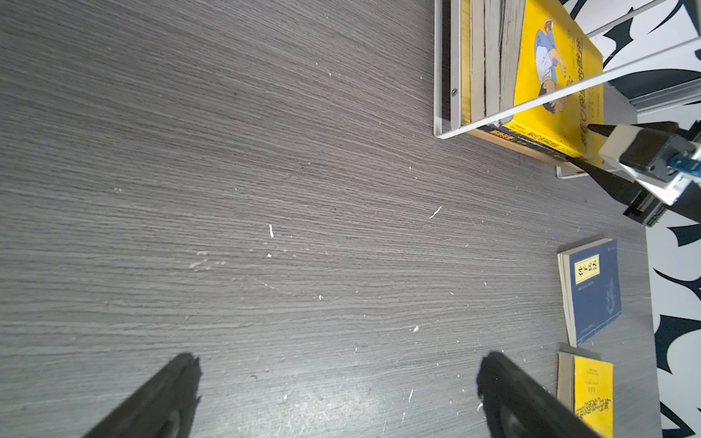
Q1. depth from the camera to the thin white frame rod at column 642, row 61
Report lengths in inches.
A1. 7.4 in

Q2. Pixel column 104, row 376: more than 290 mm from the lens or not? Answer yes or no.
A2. No

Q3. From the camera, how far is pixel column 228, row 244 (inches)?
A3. 8.4 in

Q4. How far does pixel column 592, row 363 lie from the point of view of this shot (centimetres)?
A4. 47.2 cm

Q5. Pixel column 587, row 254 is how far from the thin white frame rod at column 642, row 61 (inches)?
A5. 15.5 in

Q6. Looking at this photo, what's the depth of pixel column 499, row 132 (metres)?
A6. 0.322 m

